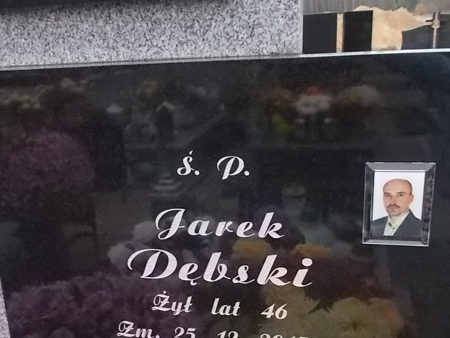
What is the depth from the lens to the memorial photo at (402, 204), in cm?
125.5
